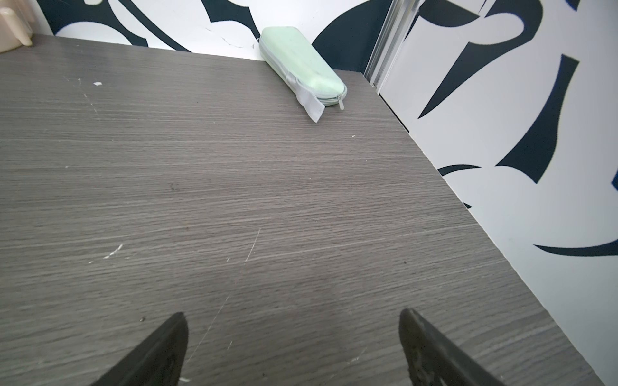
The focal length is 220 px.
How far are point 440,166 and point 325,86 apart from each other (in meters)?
0.211

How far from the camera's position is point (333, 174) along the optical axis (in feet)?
0.788

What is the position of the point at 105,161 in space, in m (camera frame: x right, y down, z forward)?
(-0.170, -0.026, 0.190)

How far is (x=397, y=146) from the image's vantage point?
0.310 m

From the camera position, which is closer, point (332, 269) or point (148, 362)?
point (148, 362)

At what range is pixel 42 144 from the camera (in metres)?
0.188

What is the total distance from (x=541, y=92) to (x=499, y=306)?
0.209 metres

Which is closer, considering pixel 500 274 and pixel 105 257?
pixel 105 257

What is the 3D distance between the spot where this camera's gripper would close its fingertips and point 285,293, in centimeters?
6.1

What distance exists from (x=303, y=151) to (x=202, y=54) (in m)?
0.263

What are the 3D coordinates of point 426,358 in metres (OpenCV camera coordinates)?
(0.045, 0.055, 0.076)

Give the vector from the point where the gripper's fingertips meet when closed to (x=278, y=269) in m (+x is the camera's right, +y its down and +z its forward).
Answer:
(-0.014, 0.003, 0.068)

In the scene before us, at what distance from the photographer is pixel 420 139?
0.365m

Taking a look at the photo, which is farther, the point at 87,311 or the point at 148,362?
the point at 87,311

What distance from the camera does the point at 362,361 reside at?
0.450 feet

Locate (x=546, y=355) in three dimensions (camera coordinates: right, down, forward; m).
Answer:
(0.194, 0.119, 0.168)

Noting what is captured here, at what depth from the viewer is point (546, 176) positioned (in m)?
0.226

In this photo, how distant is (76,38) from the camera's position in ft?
1.042

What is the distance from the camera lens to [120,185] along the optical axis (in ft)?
0.585

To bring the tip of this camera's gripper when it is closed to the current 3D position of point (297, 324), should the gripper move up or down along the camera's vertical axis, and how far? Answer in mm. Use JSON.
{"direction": "down", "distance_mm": 31}

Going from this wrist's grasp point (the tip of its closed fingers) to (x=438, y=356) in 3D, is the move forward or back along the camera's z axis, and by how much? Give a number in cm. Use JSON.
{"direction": "back", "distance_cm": 2.5}

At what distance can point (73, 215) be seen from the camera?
0.156 meters

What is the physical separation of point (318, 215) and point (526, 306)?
0.201 metres

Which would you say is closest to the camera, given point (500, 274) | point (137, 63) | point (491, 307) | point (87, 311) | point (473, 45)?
point (87, 311)

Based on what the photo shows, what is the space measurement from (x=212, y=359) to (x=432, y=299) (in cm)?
16.6

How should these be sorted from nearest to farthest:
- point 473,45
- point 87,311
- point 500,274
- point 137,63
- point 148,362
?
point 148,362 → point 87,311 → point 500,274 → point 473,45 → point 137,63

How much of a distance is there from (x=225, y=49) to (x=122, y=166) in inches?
10.77
